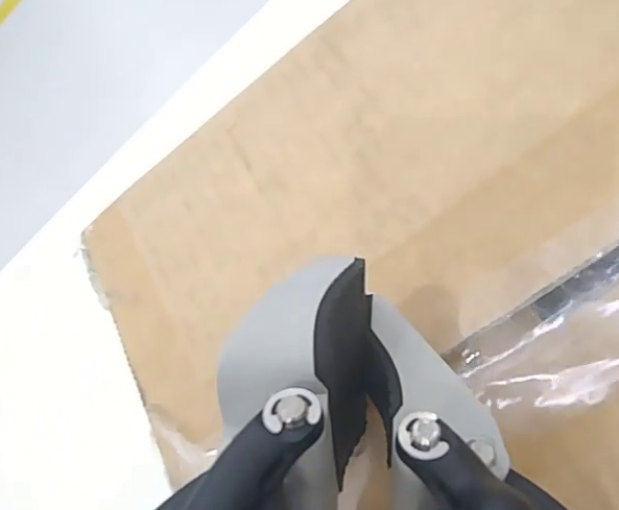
Need depth of pixel 129,162 from the camera. Answer in cm. Tell me briefly.
About 45.2 cm.

How far back from the lens is pixel 261,428 (cm)? Tell me briefly.
Roughly 8.4 cm from the viewpoint.

Checking: how far is pixel 261,428 from pixel 129,162 (cm)? Tell me briefly.
Somewhere around 41.0 cm.

Depth of pixel 256,62 from the viewer (cm)? Tell me briefly.
Maybe 42.0 cm.

How far is it from pixel 256,62 over to pixel 158,349 (cm)? Tell me briefly.
Close to 30.7 cm.

Guess how far pixel 484,2 is from the lens. Answer in cm. Tell me briefly.
Around 15.7 cm.

I'd like the distance from the camera to pixel 158,349. Answer in cm. Tell me briefly.
Approximately 17.6 cm.

